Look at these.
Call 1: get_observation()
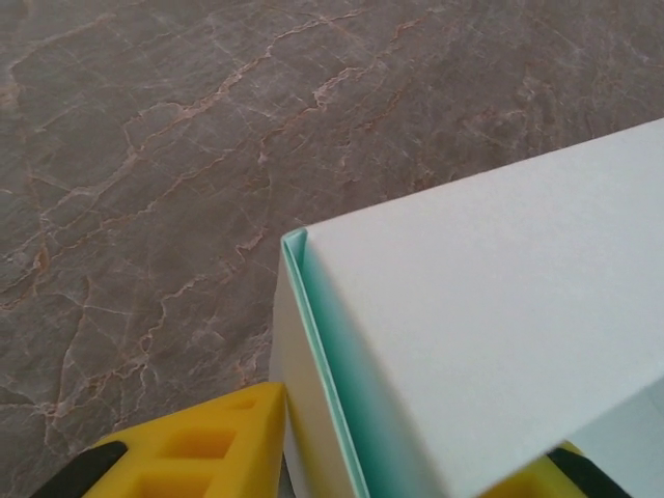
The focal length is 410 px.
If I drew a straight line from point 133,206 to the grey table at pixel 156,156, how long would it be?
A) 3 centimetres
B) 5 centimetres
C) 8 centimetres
A)
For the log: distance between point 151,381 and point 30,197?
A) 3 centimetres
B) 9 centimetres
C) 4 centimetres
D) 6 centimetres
B)
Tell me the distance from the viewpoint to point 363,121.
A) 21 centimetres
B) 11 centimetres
A)
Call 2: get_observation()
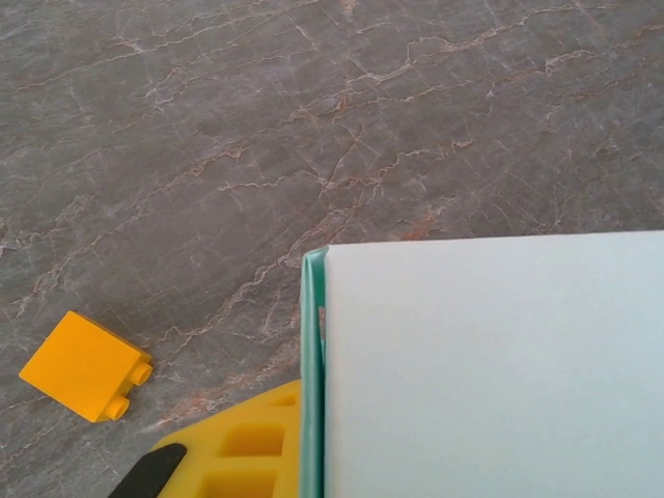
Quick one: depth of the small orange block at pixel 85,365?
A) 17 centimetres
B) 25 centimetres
A)
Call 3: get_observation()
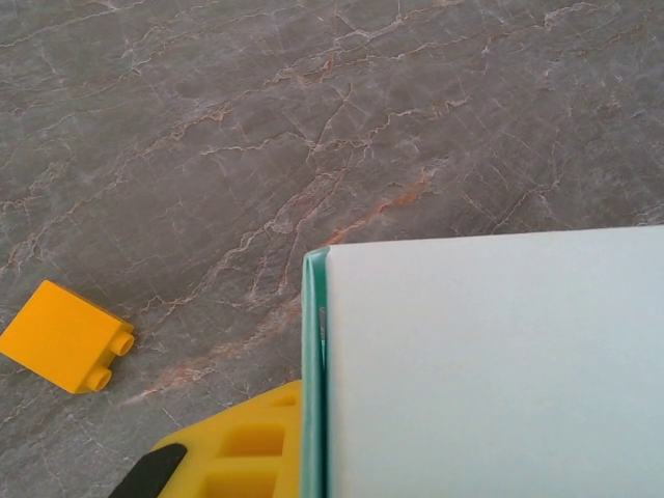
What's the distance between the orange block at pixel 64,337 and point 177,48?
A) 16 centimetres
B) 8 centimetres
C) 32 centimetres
A)
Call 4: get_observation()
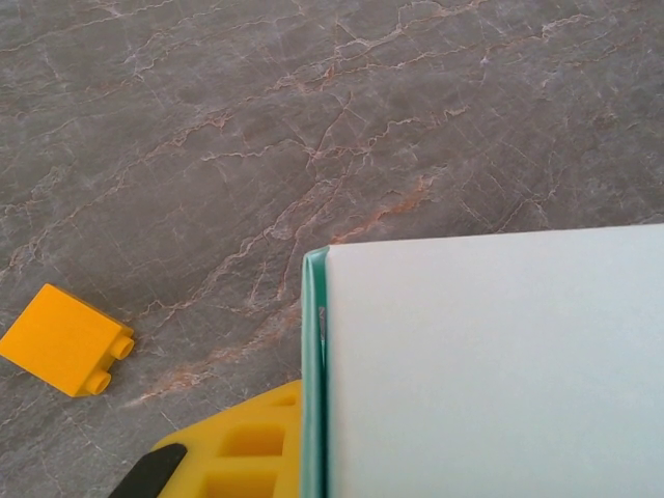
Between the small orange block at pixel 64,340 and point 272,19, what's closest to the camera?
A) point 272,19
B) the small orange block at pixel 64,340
B)
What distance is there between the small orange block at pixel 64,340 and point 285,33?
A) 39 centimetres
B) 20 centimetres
B)
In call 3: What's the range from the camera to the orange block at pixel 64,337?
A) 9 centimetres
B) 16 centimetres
B)
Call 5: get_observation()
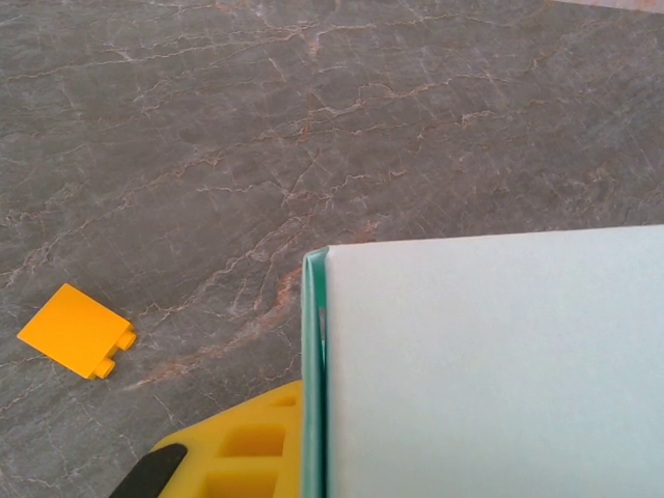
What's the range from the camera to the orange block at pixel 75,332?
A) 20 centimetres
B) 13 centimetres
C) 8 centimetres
A)
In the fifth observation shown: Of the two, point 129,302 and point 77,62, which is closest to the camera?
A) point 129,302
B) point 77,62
A)
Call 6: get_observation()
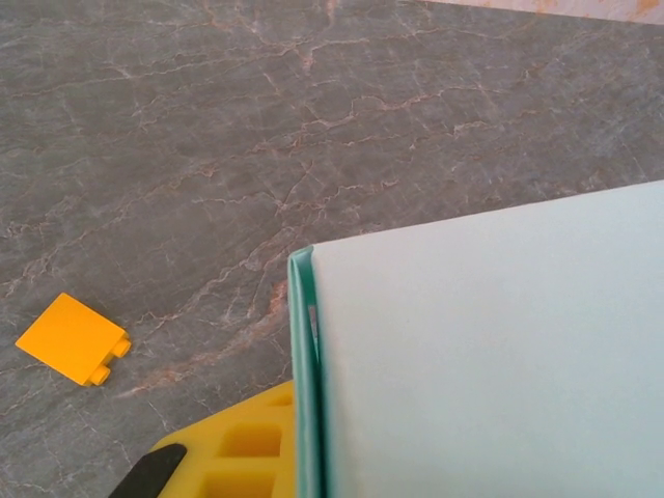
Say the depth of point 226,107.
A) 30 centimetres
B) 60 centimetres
A)
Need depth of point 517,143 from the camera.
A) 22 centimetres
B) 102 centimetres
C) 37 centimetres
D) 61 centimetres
C)
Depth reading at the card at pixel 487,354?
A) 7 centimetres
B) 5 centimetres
B)
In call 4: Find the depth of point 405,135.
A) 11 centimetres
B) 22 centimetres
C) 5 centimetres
B)
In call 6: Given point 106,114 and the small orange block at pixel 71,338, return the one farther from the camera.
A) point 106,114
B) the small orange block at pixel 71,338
A)
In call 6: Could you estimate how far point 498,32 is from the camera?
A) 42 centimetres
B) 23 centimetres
A)
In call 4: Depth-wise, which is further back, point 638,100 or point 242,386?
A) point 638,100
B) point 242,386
A)
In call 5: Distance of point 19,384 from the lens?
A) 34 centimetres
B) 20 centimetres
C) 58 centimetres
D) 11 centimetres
B)
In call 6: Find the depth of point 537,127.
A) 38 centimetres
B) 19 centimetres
A)
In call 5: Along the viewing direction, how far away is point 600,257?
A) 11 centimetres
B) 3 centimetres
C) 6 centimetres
C)
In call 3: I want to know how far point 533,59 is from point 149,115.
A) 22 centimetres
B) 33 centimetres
A)
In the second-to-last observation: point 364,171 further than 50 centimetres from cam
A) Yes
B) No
B)
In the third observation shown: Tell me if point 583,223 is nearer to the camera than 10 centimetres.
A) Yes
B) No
B)
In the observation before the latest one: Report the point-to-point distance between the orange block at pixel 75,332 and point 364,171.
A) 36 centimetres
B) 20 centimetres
B)
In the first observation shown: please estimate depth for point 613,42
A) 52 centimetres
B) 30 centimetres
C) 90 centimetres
B)
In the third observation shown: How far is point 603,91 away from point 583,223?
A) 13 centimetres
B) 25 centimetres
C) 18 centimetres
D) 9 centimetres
D)
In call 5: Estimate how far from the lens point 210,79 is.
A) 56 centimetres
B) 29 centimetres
B)
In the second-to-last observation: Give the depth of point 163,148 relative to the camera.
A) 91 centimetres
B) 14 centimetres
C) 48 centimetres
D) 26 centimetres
D)
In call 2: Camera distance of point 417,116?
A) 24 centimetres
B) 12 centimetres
A)
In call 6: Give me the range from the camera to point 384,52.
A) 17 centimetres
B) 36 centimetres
B)
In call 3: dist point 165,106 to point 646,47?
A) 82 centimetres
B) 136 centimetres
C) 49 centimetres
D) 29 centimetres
D)
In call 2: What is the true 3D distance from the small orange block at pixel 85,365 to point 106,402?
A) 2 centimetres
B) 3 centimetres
A)
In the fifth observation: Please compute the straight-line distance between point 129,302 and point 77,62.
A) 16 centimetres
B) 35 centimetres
A)
